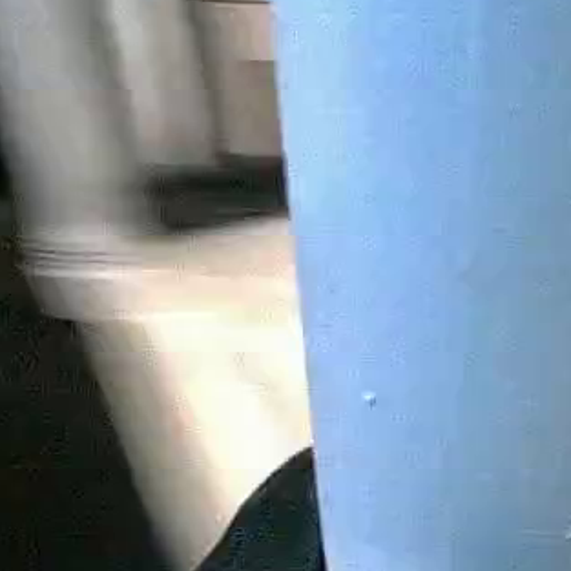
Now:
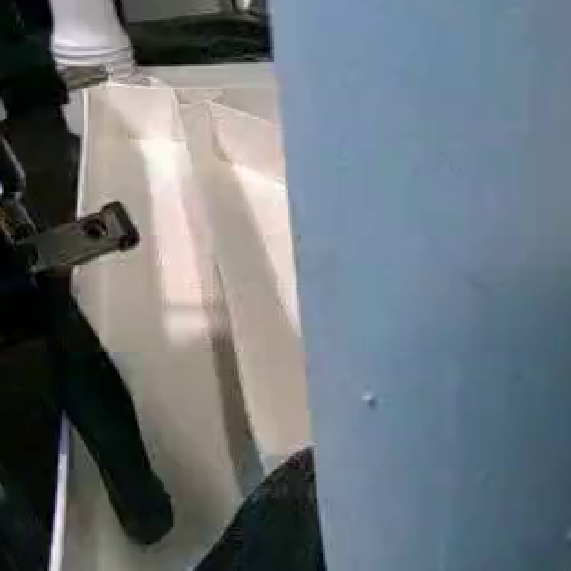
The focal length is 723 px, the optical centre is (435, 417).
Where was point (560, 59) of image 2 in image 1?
out of view
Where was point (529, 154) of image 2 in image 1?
out of view
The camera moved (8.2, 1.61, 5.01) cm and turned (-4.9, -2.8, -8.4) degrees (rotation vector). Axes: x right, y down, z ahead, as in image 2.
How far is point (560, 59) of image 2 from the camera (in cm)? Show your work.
In image 1: out of view, so can't triangulate
Depth ≈ 3.9 cm
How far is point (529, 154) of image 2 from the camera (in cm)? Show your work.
In image 1: out of view, so can't triangulate
Depth ≈ 4.1 cm
